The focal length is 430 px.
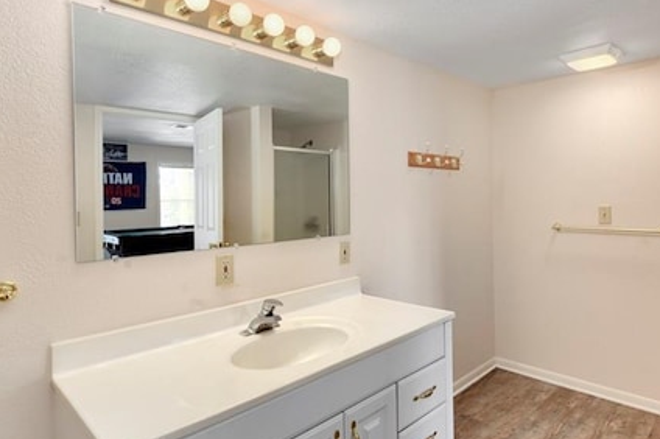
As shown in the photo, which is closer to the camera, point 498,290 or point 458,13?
point 458,13

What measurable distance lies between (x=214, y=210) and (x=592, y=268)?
2.35 meters

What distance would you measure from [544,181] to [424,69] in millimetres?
1139

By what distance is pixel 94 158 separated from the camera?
1.36 m

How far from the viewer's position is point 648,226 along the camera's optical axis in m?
2.40

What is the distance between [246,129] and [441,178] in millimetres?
1391

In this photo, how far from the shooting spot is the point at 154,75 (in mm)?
1488

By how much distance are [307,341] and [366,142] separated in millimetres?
1029

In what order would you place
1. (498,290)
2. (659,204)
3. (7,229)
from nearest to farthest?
1. (7,229)
2. (659,204)
3. (498,290)

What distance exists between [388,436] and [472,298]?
1.66 metres

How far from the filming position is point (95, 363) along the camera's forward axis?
52.9 inches

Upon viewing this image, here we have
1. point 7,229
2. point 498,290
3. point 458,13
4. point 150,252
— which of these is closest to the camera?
point 7,229

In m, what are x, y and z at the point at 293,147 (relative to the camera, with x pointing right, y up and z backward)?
(-0.15, 0.32, -1.90)

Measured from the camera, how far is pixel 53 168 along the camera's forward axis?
4.26 ft

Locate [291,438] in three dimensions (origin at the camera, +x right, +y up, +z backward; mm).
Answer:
(-100, -598, -1192)

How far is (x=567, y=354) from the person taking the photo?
9.13 ft

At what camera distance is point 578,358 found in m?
2.73

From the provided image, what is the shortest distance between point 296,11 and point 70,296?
4.43 feet

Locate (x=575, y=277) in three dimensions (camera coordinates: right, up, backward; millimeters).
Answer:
(1607, -380, -2719)

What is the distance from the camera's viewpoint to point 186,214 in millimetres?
1564

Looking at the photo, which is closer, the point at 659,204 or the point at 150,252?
the point at 150,252

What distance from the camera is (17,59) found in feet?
4.06

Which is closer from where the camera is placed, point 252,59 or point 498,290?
point 252,59
